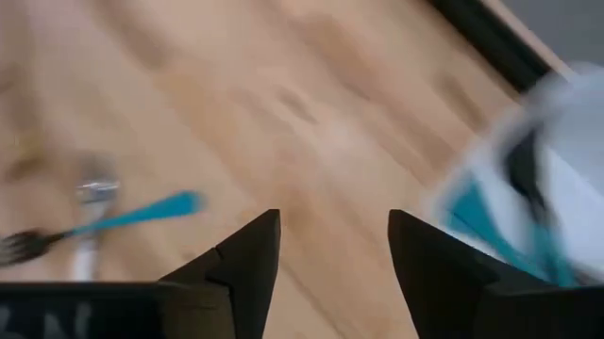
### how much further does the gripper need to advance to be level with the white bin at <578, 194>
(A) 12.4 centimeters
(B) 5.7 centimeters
A

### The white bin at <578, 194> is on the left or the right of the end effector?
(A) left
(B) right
B

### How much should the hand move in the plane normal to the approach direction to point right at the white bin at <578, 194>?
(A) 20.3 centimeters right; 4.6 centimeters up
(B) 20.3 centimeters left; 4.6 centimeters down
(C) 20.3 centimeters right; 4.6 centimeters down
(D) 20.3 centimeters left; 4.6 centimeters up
C

